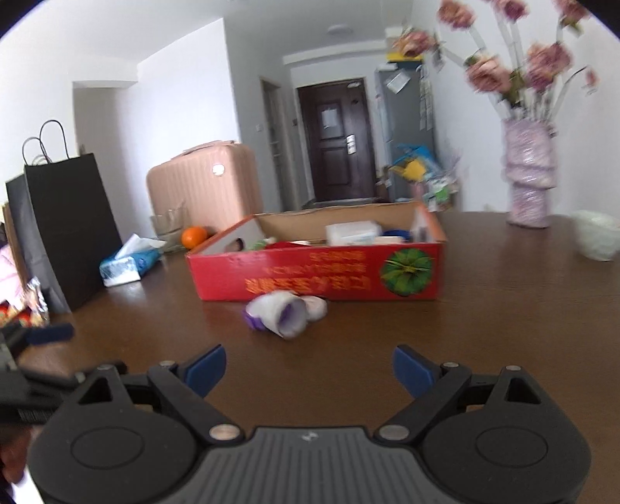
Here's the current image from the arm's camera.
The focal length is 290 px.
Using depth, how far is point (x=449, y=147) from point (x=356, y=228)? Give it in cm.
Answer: 220 cm
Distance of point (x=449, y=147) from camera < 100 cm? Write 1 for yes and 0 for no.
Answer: 0
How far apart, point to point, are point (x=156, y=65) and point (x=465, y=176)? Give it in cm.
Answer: 355 cm
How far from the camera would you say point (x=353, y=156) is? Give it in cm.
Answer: 452 cm
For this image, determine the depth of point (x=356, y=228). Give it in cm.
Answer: 48 cm
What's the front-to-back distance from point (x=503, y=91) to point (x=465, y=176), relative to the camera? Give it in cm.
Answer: 138 cm
